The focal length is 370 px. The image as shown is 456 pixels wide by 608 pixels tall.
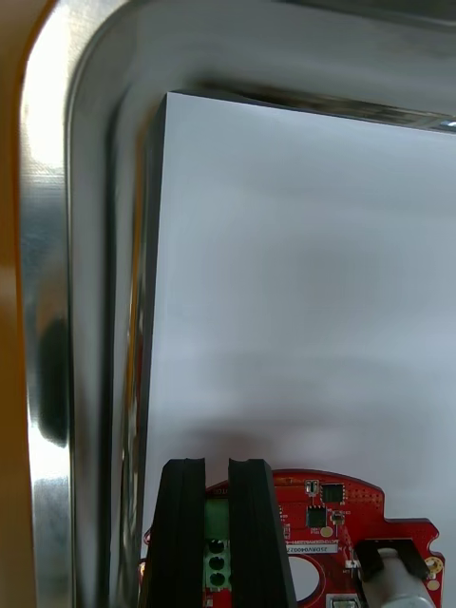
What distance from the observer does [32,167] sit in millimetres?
74

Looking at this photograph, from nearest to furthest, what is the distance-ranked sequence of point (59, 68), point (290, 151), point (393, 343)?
point (59, 68)
point (290, 151)
point (393, 343)

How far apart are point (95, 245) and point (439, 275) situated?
106mm

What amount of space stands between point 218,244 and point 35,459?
75 mm

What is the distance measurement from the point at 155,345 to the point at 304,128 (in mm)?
77

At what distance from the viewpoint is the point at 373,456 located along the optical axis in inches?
5.48

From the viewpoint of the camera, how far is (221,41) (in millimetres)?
82

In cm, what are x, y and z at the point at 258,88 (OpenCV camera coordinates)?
(1.0, -5.4, 9.7)

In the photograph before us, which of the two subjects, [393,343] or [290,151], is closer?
[290,151]

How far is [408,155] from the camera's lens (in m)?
0.108

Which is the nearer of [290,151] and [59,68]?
[59,68]

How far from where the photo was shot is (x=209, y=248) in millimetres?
110

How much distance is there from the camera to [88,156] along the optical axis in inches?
3.14

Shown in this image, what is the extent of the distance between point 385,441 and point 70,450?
0.359ft

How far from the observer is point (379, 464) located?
0.141 meters

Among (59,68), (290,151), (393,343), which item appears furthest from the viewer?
(393,343)

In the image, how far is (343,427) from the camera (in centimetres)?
13.4

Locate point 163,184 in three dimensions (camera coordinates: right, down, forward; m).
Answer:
(-0.015, -0.030, 0.103)

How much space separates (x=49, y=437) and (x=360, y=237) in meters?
0.103

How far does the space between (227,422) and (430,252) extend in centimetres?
8.7

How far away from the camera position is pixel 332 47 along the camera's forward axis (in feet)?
0.266

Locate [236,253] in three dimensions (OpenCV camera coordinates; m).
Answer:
(0.005, -0.012, 0.111)

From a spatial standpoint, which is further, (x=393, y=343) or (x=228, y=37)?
(x=393, y=343)
